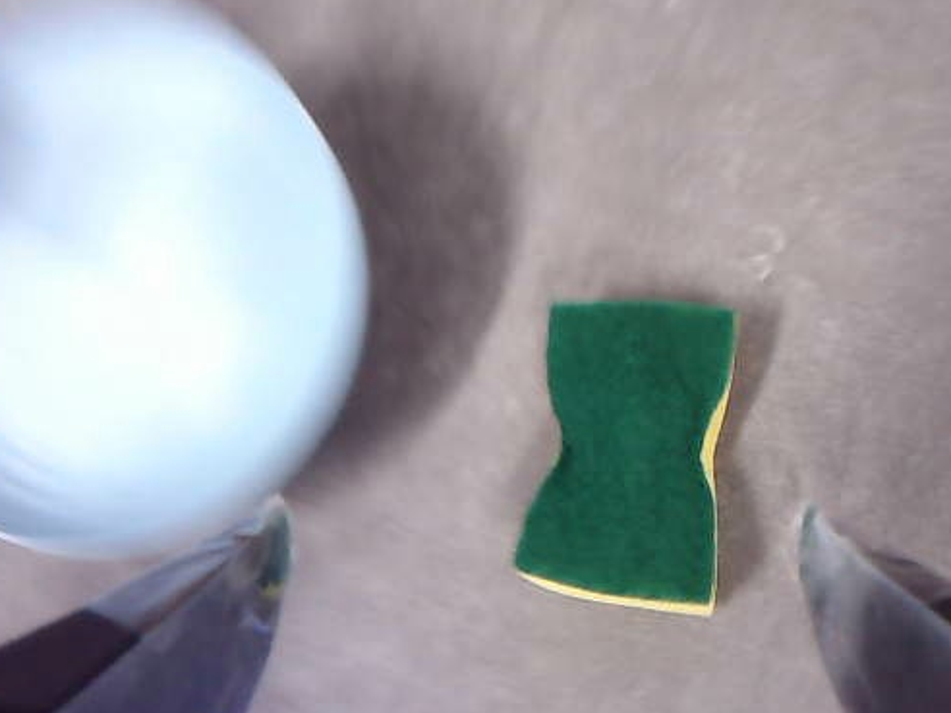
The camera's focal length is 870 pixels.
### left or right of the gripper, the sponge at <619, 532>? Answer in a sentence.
In this image, the sponge at <619, 532> sits on the gripper's right.

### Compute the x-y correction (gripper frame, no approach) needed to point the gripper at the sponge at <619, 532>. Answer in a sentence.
In the gripper frame, pointing the fingers straight at the sponge at <619, 532> calls for a shift of 2.4 cm to the right and 8.2 cm down.

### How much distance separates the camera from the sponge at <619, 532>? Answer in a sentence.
The camera sees the sponge at <619, 532> at a depth of 28.3 cm.

